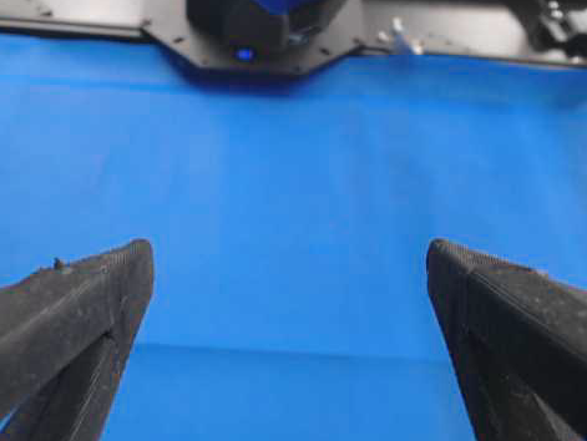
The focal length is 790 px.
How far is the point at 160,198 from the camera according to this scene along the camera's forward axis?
576 mm

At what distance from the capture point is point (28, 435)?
0.423 feet

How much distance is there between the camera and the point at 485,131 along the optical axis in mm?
671

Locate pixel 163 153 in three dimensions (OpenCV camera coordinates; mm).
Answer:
(-100, -51, 609)

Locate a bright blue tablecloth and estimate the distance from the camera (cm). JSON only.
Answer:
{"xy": [289, 247], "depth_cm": 55.6}

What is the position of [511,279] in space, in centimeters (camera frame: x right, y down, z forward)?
(3.5, 1.0, 12.9)

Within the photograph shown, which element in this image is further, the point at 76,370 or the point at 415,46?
the point at 415,46

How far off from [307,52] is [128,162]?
191mm

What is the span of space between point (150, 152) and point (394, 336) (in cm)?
23.7

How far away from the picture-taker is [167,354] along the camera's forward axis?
48.6 cm

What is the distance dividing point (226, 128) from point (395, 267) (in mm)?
184

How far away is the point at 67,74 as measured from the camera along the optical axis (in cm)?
66.5

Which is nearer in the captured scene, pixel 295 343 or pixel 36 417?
pixel 36 417

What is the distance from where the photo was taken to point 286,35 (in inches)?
26.65

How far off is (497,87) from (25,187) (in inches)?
15.93

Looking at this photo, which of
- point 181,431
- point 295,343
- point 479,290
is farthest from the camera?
point 295,343

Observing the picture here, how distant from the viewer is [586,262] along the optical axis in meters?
0.57

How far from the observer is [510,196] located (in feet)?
2.02
